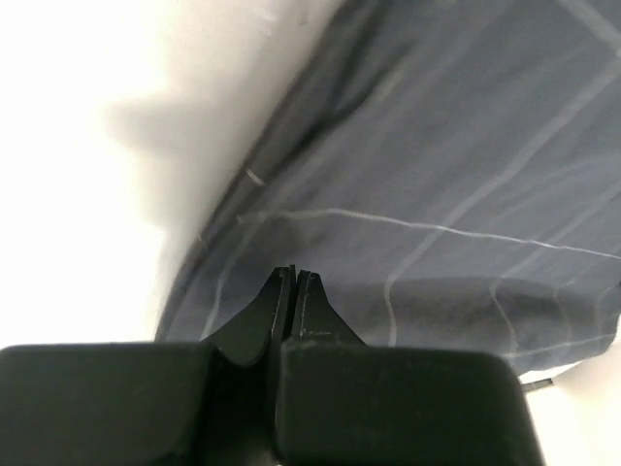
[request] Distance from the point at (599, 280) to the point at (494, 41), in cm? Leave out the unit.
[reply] 28.4
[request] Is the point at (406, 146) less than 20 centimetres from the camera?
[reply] Yes.
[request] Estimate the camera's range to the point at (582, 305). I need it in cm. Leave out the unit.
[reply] 32.4
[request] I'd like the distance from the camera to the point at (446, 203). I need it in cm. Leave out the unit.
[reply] 16.6
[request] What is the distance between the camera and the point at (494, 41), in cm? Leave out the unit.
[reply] 11.8
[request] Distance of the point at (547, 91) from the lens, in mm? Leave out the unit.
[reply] 142
